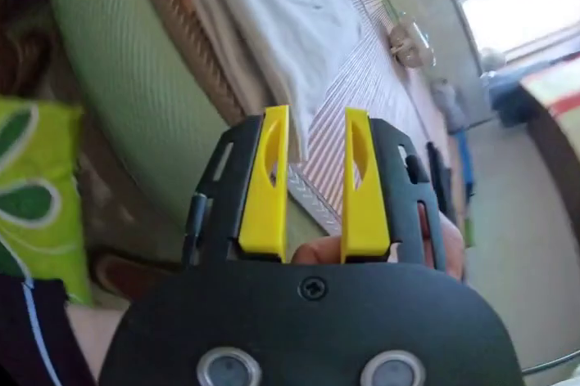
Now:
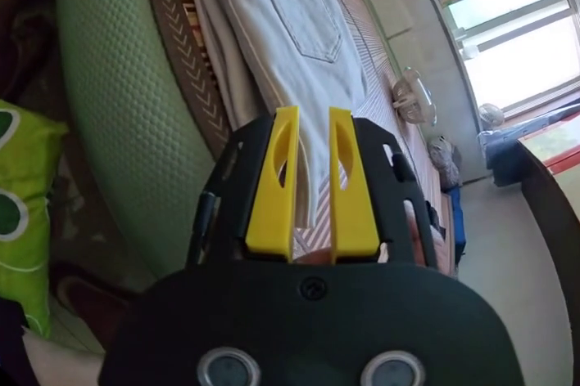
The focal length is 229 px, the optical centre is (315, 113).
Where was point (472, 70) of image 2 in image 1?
[469, 13]
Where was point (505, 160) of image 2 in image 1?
[510, 101]
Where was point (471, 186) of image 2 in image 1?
[477, 128]
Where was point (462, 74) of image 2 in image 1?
[460, 16]
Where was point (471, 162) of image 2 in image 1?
[475, 103]
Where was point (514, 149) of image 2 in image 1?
[518, 91]
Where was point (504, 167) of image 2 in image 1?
[508, 108]
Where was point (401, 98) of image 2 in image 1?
[398, 43]
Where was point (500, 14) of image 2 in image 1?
out of view
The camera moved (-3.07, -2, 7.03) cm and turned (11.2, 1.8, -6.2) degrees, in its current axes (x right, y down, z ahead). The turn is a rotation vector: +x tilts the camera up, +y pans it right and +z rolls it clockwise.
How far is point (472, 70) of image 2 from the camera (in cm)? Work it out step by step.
In image 1: (469, 13)
Lens distortion: too large to triangulate
Depth ≈ 279.7 cm
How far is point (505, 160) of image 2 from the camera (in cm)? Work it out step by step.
In image 1: (510, 101)
Lens distortion: too large to triangulate
Depth ≈ 223.5 cm
